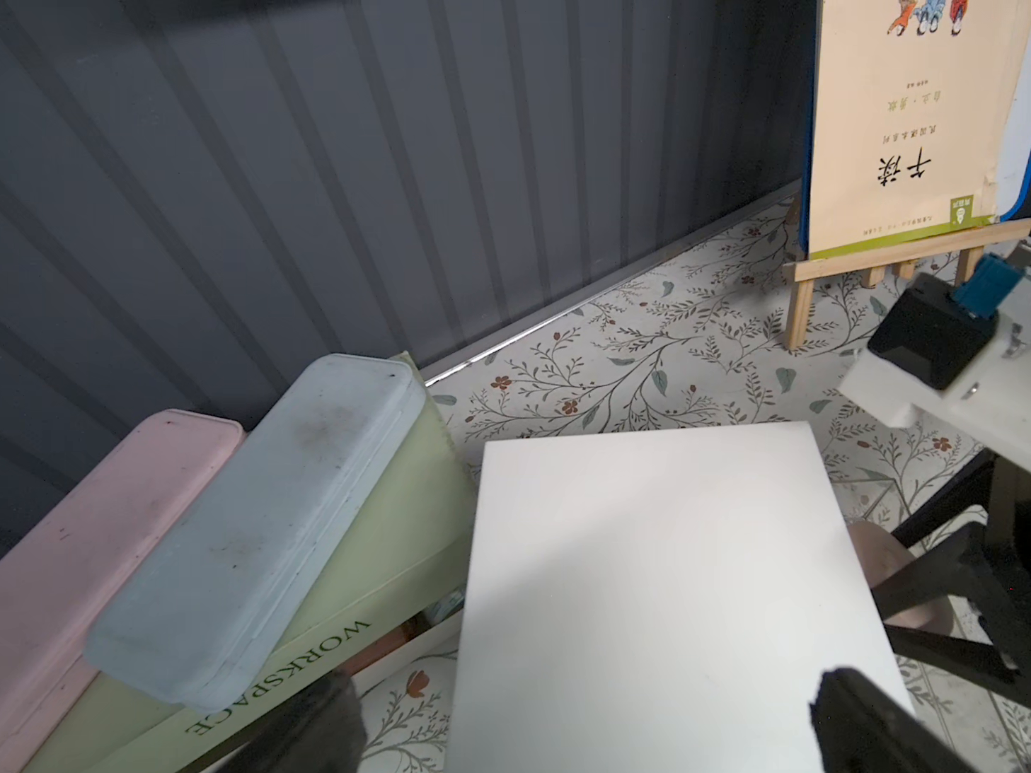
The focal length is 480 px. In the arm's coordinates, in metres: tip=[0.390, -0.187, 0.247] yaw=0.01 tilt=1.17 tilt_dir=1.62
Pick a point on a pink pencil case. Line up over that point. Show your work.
Pink pencil case: at (31, 589)
Spot straight below the gripper: (610, 760)
Gap right in the image ≈ -0.300 m
Gap up in the image ≈ 0.078 m
Image right, in the arm's axes = (cos(yaw), sin(yaw)) = (cos(0.01), sin(0.01)) = (1.000, 0.010)
Image up, in the arm's axes = (-sin(yaw), cos(yaw)) = (-0.010, 1.000)
Move = gap right * image right + gap up * image up = -0.300 * (1.000, 0.010) + 0.078 * (-0.010, 1.000) = (-0.301, 0.075) m
Goal = tip + move = (0.390, -0.187) + (-0.301, 0.075) = (0.089, -0.112) m
Distance to move = sqrt((-0.301)^2 + 0.075^2) = 0.310 m
Lined up before the move (within 0.02 m)? 0.310 >= 0.02, so no
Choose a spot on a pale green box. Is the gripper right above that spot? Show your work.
Pale green box: at (361, 589)
Spot straight below the gripper: (610, 760)
Gap right in the image ≈ -0.134 m
Gap up in the image ≈ 0.081 m
Image right, in the arm's axes = (cos(yaw), sin(yaw)) = (cos(0.01), sin(0.01)) = (1.000, 0.010)
Image up, in the arm's axes = (-sin(yaw), cos(yaw)) = (-0.010, 1.000)
Move = gap right * image right + gap up * image up = -0.134 * (1.000, 0.010) + 0.081 * (-0.010, 1.000) = (-0.135, 0.080) m
Goal = tip + move = (0.390, -0.187) + (-0.135, 0.080) = (0.255, -0.107) m
Distance to move = sqrt((-0.135)^2 + 0.080^2) = 0.157 m
Lined up (within 0.02 m)? 0.157 >= 0.02, so no
